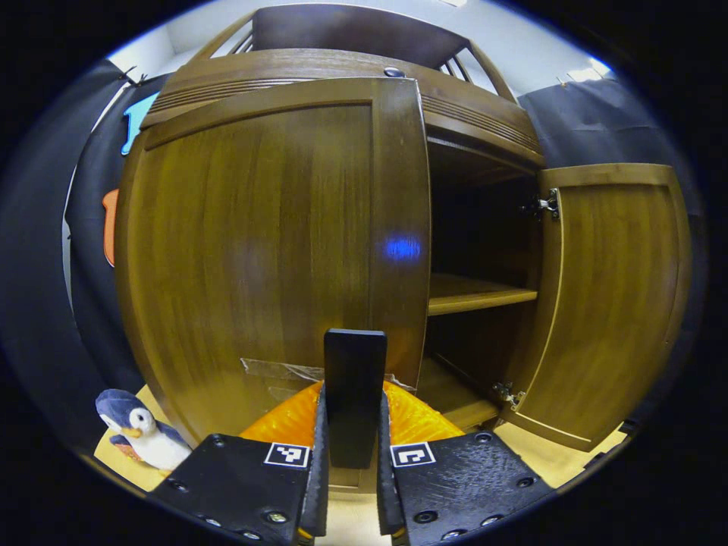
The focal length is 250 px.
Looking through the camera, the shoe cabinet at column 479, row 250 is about 43 cm away.
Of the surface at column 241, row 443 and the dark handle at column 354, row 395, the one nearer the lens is the surface at column 241, row 443.
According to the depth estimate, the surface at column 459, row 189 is 46 cm from the camera.
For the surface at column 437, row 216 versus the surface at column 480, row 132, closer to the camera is the surface at column 480, row 132.
